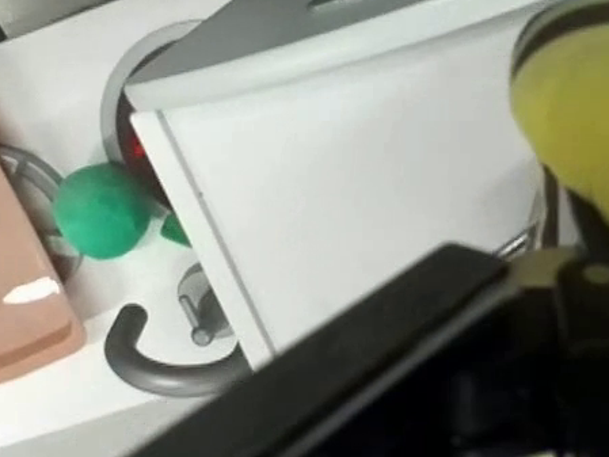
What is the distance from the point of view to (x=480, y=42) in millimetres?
290

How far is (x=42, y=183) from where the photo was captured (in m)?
0.761

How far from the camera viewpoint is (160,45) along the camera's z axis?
2.329 feet

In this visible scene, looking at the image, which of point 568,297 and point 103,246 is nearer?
point 568,297

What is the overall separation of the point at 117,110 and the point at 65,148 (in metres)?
0.050

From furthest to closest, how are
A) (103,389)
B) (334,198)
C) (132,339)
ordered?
1. (103,389)
2. (132,339)
3. (334,198)

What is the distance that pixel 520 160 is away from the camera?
30.3 centimetres

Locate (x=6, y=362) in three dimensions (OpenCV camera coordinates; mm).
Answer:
(-219, 98, 809)

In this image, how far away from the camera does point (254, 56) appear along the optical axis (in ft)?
0.864

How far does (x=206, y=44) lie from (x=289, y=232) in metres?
0.065

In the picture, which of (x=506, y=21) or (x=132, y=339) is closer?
(x=506, y=21)

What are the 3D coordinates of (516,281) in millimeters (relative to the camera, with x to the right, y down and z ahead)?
(27, 7, 125)

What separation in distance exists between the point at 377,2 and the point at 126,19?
1.562 ft

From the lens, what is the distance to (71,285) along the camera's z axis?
0.785 meters

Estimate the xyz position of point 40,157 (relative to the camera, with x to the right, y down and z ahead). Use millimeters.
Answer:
(-189, -53, 764)

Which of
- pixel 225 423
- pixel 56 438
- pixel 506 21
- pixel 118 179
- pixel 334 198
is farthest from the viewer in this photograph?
pixel 56 438

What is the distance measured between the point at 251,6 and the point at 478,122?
10.9cm

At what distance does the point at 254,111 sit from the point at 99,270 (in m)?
0.485

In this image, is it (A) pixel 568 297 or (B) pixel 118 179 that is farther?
(B) pixel 118 179

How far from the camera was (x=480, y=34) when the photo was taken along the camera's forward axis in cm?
28.9

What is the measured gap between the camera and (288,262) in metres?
0.330

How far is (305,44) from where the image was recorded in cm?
25.2

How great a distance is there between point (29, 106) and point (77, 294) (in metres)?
0.144
